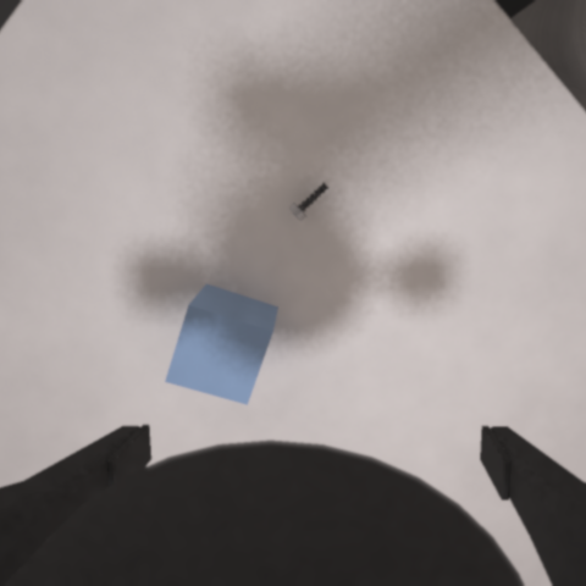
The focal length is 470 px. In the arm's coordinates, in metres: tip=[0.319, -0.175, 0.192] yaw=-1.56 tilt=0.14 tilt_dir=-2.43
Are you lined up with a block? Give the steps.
Block: pixel (222, 344)
Spot straight below the gripper: (311, 291)
Gap right in the image ≈ -0.049 m
Gap up in the image ≈ -0.016 m
Image right, in the arm's axes = (cos(yaw), sin(yaw)) = (cos(-1.56), sin(-1.56)) = (0.011, -1.000)
Image up, in the arm's axes = (-sin(yaw), cos(yaw)) = (1.000, 0.011)
Move = gap right × image right + gap up × image up = -0.049 × (0.011, -1.000) + (-0.016) × (1.000, 0.011) = (-0.017, 0.049) m
Target = tip + move = (0.319, -0.175) + (-0.017, 0.049) = (0.302, -0.126) m
Length of the move = √((-0.017)² + 0.049²) = 0.052 m
Lined up (within 0.02 m)? 0.052 ≥ 0.02, so no
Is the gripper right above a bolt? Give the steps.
Bolt: pixel (305, 204)
Spot straight below the gripper: (311, 291)
Gap right in the image ≈ -0.002 m
Gap up in the image ≈ 0.056 m
Image right, in the arm's axes = (cos(yaw), sin(yaw)) = (cos(-1.56), sin(-1.56)) = (0.011, -1.000)
Image up, in the arm's axes = (-sin(yaw), cos(yaw)) = (1.000, 0.011)
Move = gap right × image right + gap up × image up = -0.002 × (0.011, -1.000) + 0.056 × (1.000, 0.011) = (0.056, 0.003) m
Target = tip + move = (0.319, -0.175) + (0.056, 0.003) = (0.375, -0.172) m
Length of the move = √(0.056² + 0.003²) = 0.056 m
Lined up (within 0.02 m)? 0.056 ≥ 0.02, so no
